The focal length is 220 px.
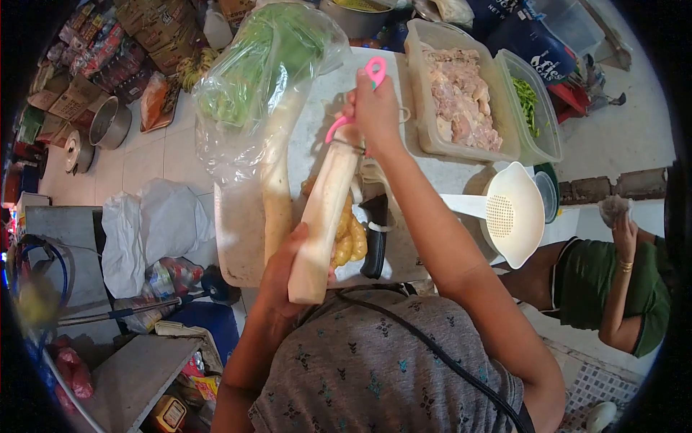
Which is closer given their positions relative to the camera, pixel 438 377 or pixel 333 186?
pixel 438 377

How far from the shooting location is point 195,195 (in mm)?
930

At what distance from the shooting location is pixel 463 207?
0.31 metres

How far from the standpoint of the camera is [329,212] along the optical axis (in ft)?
0.79

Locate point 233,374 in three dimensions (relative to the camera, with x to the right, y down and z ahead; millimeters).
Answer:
(-148, 210, 216)

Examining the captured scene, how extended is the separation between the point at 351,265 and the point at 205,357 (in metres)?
0.70

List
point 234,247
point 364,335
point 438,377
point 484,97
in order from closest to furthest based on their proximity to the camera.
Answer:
1. point 438,377
2. point 364,335
3. point 234,247
4. point 484,97

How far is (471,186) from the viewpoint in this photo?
0.40 m

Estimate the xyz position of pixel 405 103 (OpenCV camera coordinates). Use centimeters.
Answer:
(12.2, -22.3, 38.4)

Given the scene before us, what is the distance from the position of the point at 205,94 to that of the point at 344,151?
20.7cm

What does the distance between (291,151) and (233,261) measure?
0.20 m

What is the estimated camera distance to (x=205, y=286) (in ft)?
2.95

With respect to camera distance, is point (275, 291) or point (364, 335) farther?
point (275, 291)

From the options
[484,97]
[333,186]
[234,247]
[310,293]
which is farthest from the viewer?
[484,97]

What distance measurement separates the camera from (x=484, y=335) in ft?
0.51

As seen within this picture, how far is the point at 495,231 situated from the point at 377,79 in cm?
37.1

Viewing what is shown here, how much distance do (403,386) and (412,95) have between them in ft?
1.50

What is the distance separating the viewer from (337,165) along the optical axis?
0.26 meters

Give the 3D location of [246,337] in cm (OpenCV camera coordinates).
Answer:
(-11.5, 14.2, 21.8)

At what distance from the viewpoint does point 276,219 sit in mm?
292

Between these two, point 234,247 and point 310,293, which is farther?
point 234,247

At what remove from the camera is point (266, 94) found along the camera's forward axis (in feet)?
0.80

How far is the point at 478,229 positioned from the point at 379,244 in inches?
8.72
